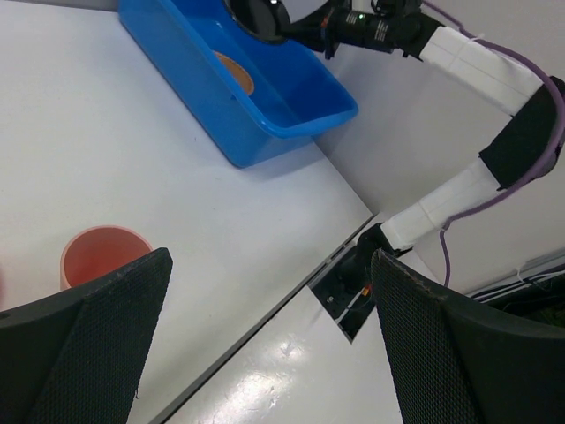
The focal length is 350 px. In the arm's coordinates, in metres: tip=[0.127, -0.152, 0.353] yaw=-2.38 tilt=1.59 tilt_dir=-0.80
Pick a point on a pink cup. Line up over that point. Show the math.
Pink cup: pixel (107, 247)
Going straight down, the gripper lands at: (99, 402)
Gap right in the image ≈ -0.054 m (as if seen from straight overhead; perspective puts the point's pixel right of the landing spot)
Gap up in the image ≈ 0.127 m
Image right, in the arm's axes = (cos(yaw), sin(yaw)) = (cos(-2.38), sin(-2.38)) = (-0.724, -0.690)
Image up, in the arm's axes = (-sin(yaw), cos(yaw)) = (0.690, -0.724)
Move = gap right * image right + gap up * image up = -0.054 * (-0.724, -0.690) + 0.127 * (0.690, -0.724) = (0.127, -0.055) m
New position = tip + move = (0.127, -0.152) + (0.127, -0.055) = (0.254, -0.207) m
Length of the move = sqrt(0.127^2 + (-0.055)^2) = 0.138 m
Already lined up (within 0.02 m)? 0.138 >= 0.02, so no
